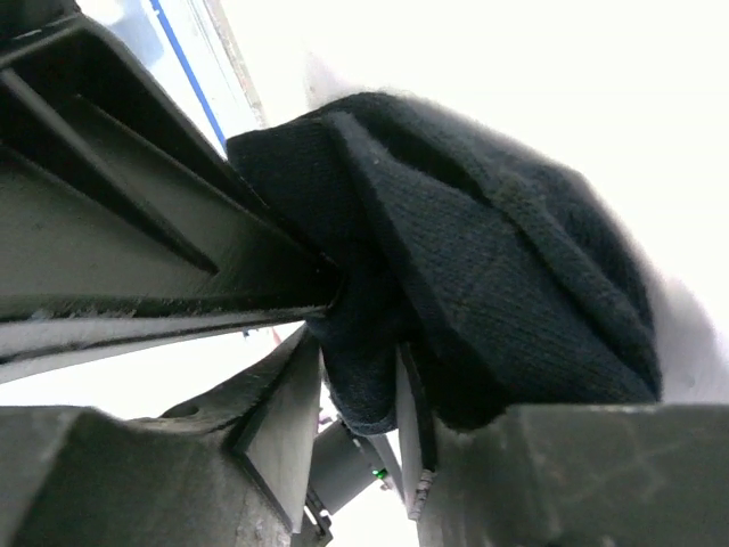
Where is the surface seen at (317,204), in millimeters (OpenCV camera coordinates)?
(-14, -17, 114)

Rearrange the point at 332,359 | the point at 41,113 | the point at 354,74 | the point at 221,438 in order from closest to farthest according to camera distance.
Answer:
the point at 221,438 < the point at 41,113 < the point at 354,74 < the point at 332,359

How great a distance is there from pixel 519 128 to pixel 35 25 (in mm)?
87

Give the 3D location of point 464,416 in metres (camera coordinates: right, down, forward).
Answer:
(0.014, 0.023, 0.071)

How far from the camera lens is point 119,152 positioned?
9.5cm

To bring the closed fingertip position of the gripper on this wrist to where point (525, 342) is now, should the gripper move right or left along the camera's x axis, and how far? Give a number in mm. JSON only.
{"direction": "right", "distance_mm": 32}

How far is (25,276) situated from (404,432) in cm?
8.0

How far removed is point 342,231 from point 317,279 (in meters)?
0.014

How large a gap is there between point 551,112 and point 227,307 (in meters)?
0.072

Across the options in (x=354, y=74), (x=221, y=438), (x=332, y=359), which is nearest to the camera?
(x=221, y=438)

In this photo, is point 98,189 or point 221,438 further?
point 98,189

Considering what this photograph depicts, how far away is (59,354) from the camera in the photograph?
85 mm

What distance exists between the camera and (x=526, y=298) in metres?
0.080

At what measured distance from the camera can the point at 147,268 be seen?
0.088m

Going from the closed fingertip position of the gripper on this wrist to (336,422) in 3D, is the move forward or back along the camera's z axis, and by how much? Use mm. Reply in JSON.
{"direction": "forward", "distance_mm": 238}

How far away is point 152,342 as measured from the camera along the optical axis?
0.098m

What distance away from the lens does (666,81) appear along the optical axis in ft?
0.158

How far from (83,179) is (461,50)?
0.240 feet

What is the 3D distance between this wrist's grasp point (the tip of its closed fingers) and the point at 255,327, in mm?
44

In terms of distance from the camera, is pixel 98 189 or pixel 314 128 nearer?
pixel 98 189

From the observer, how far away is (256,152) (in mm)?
117

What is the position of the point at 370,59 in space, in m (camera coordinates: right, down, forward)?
(-0.001, -0.044, 0.093)

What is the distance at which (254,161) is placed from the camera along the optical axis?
118 millimetres

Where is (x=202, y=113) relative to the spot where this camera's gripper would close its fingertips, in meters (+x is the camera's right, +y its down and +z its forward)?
(-0.089, -0.105, 0.096)

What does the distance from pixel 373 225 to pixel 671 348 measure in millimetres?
62

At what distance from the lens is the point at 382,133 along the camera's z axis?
9.6 centimetres
